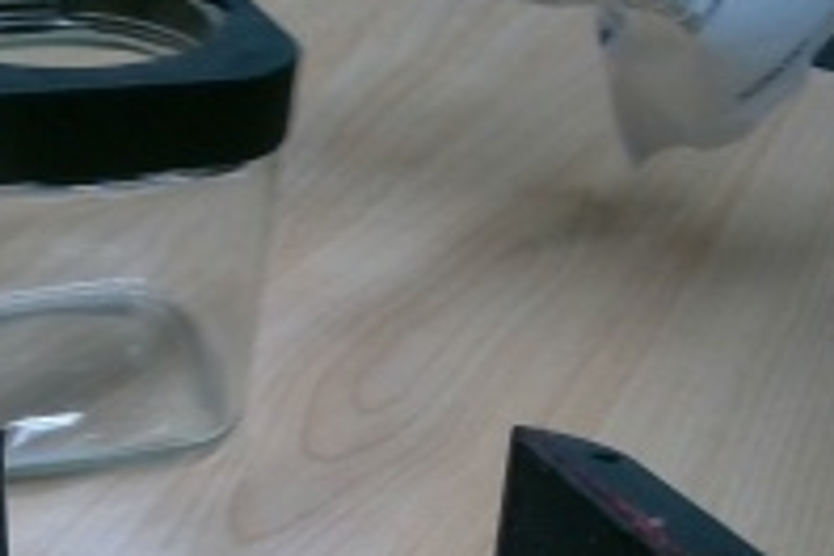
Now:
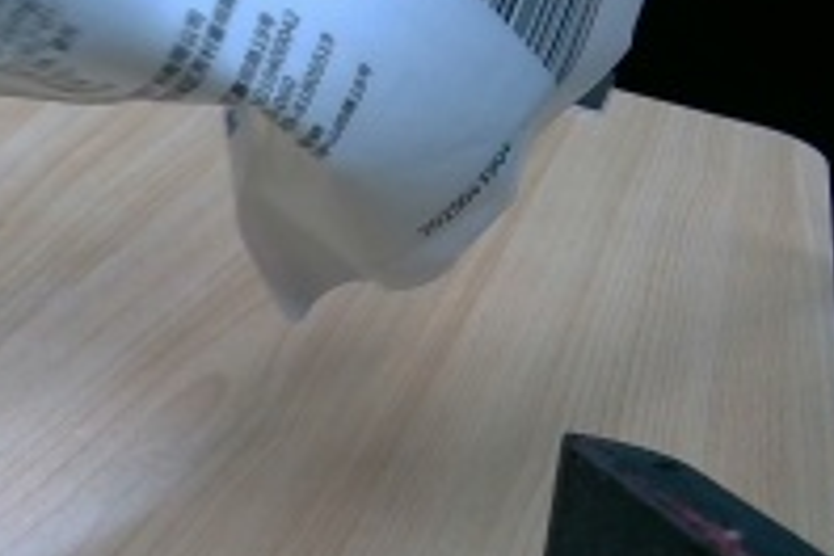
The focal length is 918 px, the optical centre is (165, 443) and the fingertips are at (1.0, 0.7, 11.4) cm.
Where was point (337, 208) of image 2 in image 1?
[689, 77]
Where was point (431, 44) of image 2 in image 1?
out of view
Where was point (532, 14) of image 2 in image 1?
out of view
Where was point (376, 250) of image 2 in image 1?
[705, 111]
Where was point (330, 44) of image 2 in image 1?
out of view
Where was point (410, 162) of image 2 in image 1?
[744, 44]
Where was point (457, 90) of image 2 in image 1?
out of view
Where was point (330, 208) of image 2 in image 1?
[683, 79]
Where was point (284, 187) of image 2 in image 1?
[651, 67]
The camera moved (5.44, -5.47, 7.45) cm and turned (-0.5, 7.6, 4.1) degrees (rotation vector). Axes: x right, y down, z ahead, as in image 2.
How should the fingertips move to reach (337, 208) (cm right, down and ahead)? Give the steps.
In image 1: (689, 77)
Lens distortion: small
With the camera's turn undone = (689, 77) rotated by (0.5, -7.6, -4.1) degrees = (514, 60)
Disparity in x = 514 - 337 = 177 px
Pixels from centre = 514 - 165 = 349 px
Depth = (focal length * move right - pixels from centre * move ahead) / disparity = (918 * 5.44 - 349 * 7.45) / 177 = (4993.92 - 2600.05) / 177 = 2393.87 / 177 = 13.5 cm
Right of the camera = (x - centre x) * depth / focal length = (337 - 165) * 13.5 / 918 = 2.5 cm
Down from the camera = (y - centre y) * depth / focal length = (208 - 443) * 13.5 / 918 = -3.5 cm
Offset = (right, down, depth) - fingertips = (2.5, -3.5, 13.5) - (1.0, 0.7, 11.4) = (1.5, -4.2, 2.1) cm
Is that point where the fingertips would close? no
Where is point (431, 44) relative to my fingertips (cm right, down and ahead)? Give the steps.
In image 1: out of view, so can't triangulate
Estimated depth ≈ 13.0 cm
Right of the camera = (x - centre x) * depth / focal length = (431 - 165) * 13.0 / 918 = 3.8 cm
Down from the camera = (y - centre y) * depth / focal length = (44 - 443) * 13.0 / 918 = -5.7 cm
Offset = (right, down, depth) - fingertips = (3.8, -5.7, 13.0) - (1.0, 0.7, 11.4) = (2.8, -6.4, 1.6) cm
Is that point where the fingertips would close? no
